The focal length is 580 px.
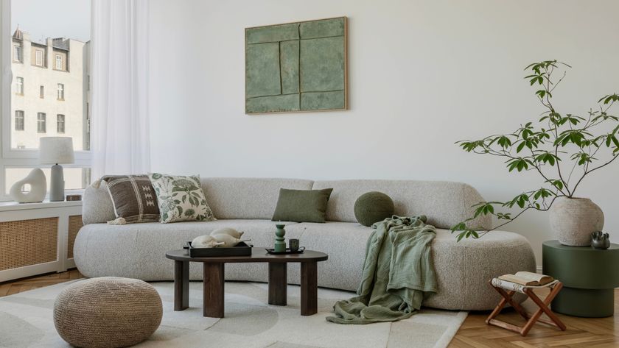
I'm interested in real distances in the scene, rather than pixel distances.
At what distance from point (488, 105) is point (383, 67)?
3.20ft

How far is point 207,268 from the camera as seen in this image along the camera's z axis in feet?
11.3

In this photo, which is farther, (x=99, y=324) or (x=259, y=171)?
(x=259, y=171)

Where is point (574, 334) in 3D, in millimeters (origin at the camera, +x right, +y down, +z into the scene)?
(1435, 870, 3115)

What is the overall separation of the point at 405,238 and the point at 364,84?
1847mm

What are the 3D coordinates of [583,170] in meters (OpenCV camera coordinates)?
(2.11, -0.03, 4.43)

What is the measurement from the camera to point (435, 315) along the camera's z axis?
3.51 meters

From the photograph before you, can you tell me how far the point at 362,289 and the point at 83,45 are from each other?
12.4 ft

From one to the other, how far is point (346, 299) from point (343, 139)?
5.94ft

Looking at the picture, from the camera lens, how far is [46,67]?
5301 millimetres

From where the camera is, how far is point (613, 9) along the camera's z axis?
171 inches

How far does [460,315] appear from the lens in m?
3.50

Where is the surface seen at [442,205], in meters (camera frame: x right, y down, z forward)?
(1.00, 0.24, 4.34)

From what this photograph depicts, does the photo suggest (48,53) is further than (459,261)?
Yes

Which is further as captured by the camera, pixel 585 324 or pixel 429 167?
pixel 429 167

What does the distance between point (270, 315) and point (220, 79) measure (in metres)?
3.00

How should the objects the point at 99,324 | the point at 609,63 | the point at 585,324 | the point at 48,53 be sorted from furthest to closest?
the point at 48,53 → the point at 609,63 → the point at 585,324 → the point at 99,324

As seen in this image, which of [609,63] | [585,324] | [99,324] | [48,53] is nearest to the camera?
[99,324]

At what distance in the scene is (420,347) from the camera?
2865 mm

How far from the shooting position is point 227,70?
5742 mm

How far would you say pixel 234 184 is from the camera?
5.18 m

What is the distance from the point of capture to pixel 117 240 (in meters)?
4.43

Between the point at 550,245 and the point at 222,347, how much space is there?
2117 millimetres
